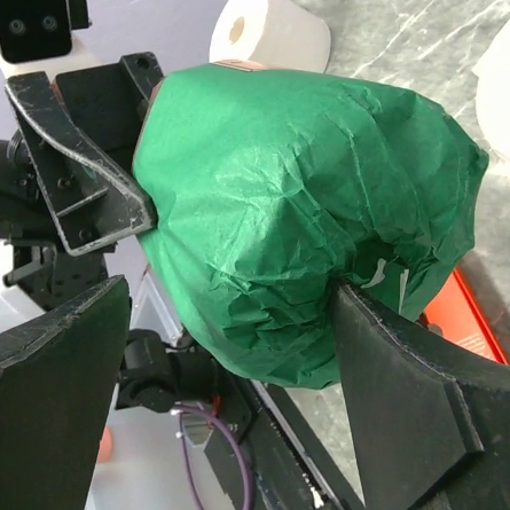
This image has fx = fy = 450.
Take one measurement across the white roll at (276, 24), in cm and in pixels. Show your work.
True size ≈ 13.4 cm
Edges: (218, 19), (328, 30)
Size in the image = √((328 - 218)² + (30 - 19)²) = 111 px
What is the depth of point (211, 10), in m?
0.658
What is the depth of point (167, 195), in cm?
16.9
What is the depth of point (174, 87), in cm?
18.0
